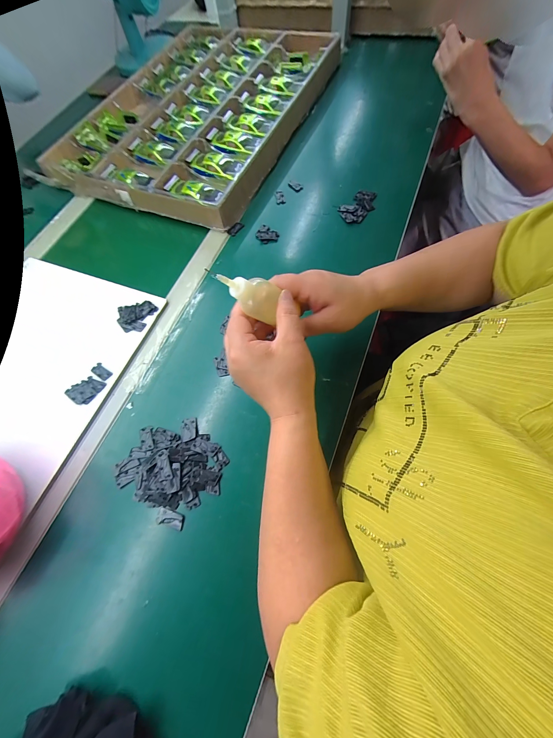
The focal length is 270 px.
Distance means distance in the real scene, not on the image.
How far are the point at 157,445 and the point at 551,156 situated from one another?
0.899 m

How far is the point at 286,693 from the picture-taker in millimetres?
175

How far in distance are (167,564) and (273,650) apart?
162 millimetres

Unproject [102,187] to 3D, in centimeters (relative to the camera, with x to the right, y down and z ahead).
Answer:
(-34.7, -36.2, 53.4)

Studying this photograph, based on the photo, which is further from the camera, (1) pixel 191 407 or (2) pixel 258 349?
(1) pixel 191 407

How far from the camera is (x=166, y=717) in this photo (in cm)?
25.8

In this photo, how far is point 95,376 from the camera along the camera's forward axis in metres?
0.401

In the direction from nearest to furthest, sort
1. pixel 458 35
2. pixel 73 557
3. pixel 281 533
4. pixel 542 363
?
pixel 542 363
pixel 281 533
pixel 73 557
pixel 458 35

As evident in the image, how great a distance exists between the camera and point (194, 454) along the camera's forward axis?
350mm

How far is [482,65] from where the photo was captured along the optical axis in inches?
19.40

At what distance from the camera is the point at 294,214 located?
50.8 cm

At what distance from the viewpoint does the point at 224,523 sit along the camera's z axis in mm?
326

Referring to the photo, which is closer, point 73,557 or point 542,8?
point 73,557

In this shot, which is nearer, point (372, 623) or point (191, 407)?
point (372, 623)

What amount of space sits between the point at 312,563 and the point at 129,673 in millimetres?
241

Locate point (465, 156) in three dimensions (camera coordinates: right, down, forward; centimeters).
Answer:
(48.4, -54.3, 68.5)

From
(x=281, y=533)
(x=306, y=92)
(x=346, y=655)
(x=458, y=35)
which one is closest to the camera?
(x=346, y=655)

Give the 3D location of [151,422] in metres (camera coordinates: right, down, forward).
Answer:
(-0.176, 0.076, 0.377)

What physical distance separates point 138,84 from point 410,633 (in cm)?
109.8

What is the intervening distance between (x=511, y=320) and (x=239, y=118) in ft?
2.233

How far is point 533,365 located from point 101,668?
0.484 meters

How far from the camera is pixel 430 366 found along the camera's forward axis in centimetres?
24.4

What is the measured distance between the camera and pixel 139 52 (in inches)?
30.97
